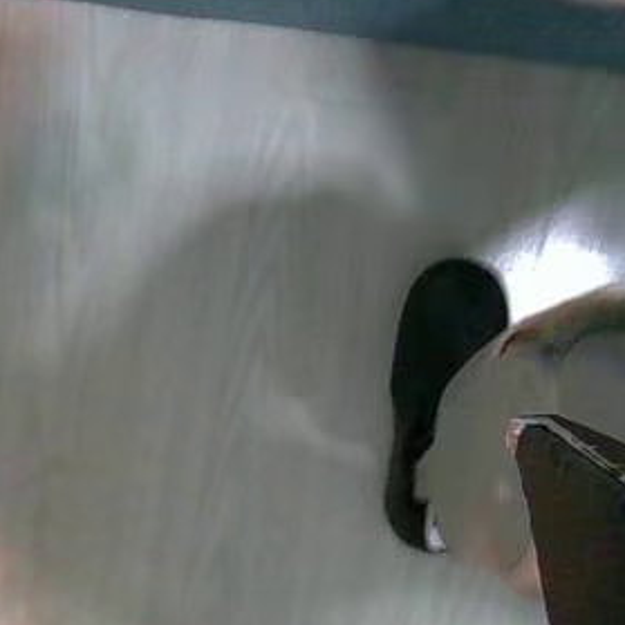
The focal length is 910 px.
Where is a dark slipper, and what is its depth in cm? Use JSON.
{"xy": [453, 314], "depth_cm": 60.0}
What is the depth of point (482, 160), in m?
0.597
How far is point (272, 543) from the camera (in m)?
0.654
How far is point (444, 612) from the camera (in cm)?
64.3
